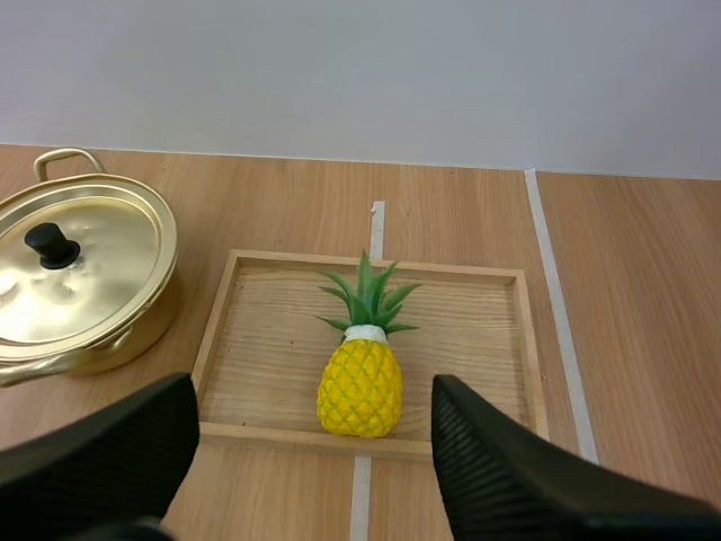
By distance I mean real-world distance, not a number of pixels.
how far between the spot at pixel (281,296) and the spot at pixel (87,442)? Roughly 30.7 centimetres in a straight line.
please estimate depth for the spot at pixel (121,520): Approximately 8.3 centimetres.
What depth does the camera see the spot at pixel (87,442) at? 7.4 centimetres or so.
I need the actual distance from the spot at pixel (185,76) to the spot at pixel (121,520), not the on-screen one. Roughly 42.6 centimetres.
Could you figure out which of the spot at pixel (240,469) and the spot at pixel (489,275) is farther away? The spot at pixel (489,275) sits farther back.
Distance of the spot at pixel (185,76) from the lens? The depth is 41.4 centimetres.
